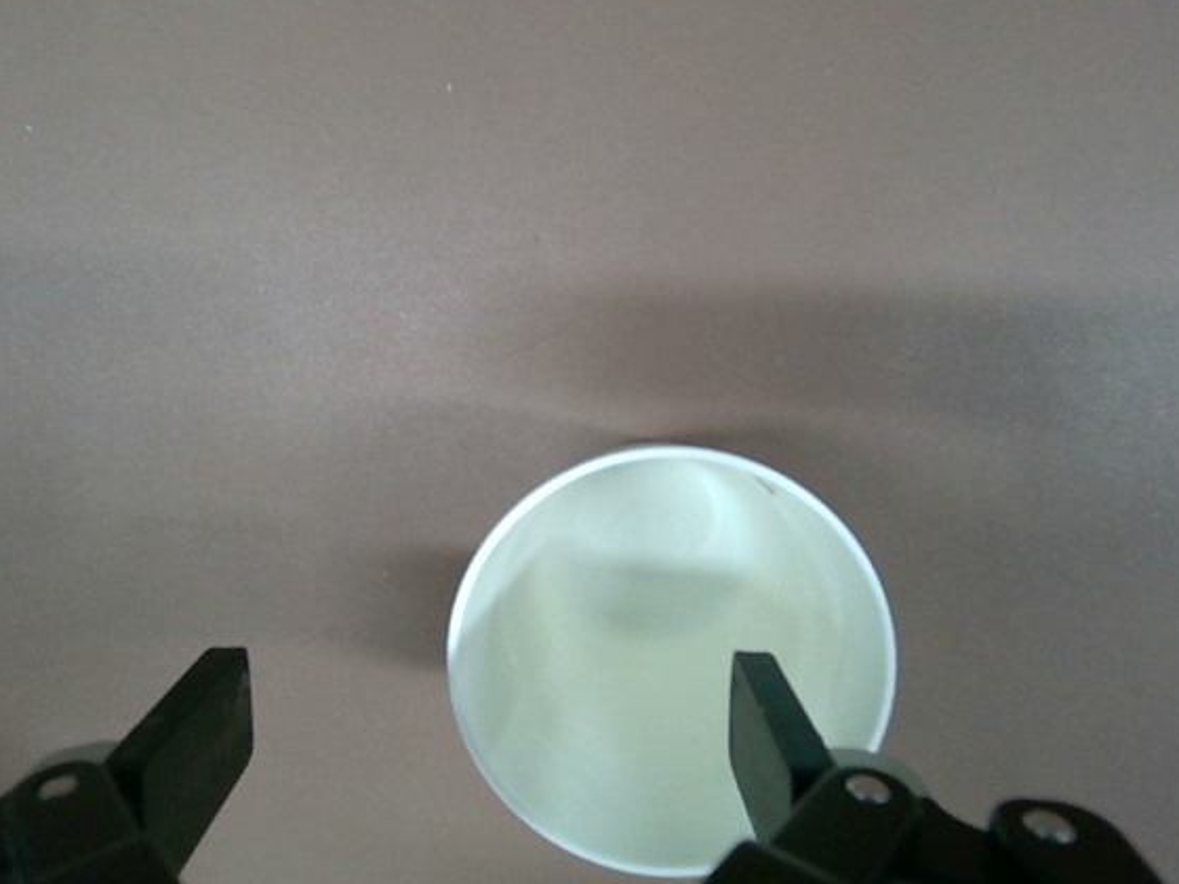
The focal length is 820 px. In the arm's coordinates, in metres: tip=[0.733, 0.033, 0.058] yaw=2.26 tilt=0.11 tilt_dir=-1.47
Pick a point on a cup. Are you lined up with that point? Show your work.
Cup: pixel (607, 605)
Spot straight below the gripper: (490, 696)
Gap right in the image ≈ 0.023 m
Gap up in the image ≈ 0.002 m
Image right, in the arm's axes = (cos(yaw), sin(yaw)) = (cos(2.26), sin(2.26)) = (-0.636, 0.772)
Image up, in the arm's axes = (-sin(yaw), cos(yaw)) = (-0.772, -0.636)
Move = gap right · image right + gap up · image up = 0.023 · (-0.636, 0.772) + 0.002 · (-0.772, -0.636) = (-0.016, 0.016) m
New position = tip + move = (0.733, 0.033) + (-0.016, 0.016) = (0.717, 0.049) m
Length of the move = √((-0.016)² + 0.016²) = 0.023 m
Lined up (within 0.02 m)? 0.023 ≥ 0.02, so no
